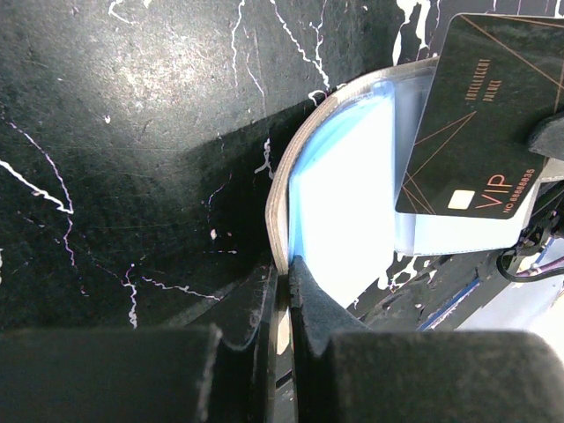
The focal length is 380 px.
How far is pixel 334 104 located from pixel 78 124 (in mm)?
82

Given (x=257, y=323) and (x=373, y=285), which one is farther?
(x=373, y=285)

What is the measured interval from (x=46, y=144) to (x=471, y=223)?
0.169 metres

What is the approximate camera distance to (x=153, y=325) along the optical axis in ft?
0.446

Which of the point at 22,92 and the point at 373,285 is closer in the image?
the point at 22,92

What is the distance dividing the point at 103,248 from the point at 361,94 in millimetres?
103

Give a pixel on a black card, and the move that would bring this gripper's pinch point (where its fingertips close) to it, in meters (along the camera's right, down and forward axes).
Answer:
(486, 106), offset (0.072, -0.057, -0.016)

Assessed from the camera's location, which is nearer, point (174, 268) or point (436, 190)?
point (174, 268)

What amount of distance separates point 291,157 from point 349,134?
0.079 feet

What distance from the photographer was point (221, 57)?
107mm

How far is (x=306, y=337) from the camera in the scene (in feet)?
0.234

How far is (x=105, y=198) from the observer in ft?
0.344

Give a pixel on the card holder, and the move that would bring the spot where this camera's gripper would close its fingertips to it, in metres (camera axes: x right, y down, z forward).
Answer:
(345, 202), offset (0.024, -0.023, -0.004)

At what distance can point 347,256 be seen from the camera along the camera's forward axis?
0.520 feet

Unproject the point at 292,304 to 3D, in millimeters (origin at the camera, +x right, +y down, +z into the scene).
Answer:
(3, 23, 95)

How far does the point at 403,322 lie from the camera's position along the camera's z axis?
0.942 ft

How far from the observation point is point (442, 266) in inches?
11.18

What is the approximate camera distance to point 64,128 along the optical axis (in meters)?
0.091

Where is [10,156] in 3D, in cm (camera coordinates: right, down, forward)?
(-6.2, -1.3, 8.7)
